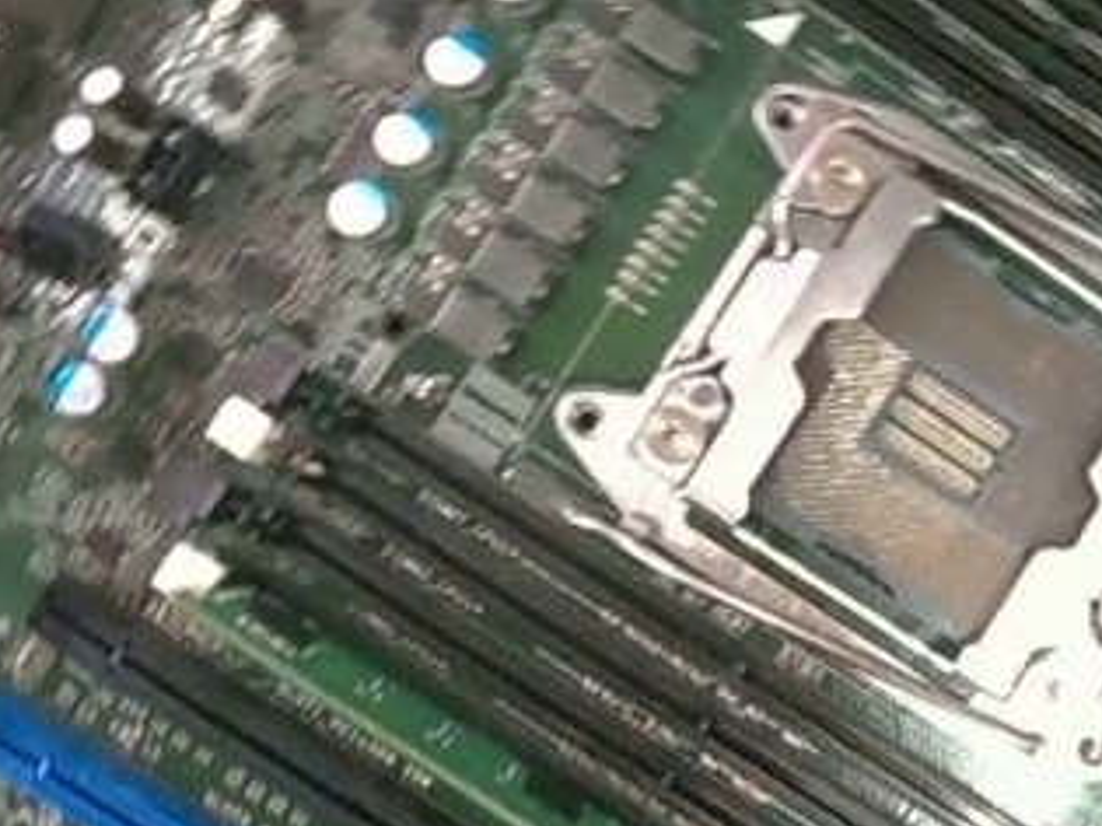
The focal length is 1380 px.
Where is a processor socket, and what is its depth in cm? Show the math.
Pixel: (942, 435)
Edges: (821, 646), (1055, 212)
Span in pixels = √((1055 − 821)² + (646 − 212)²) = 493 px
Real span ≈ 7.6 cm
Depth = focal length × real span / span in pixels = 1380 × 7.6 / 493 = 21.3 cm
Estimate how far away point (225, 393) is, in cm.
21.1
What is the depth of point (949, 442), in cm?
21.3
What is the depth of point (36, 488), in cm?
21.2
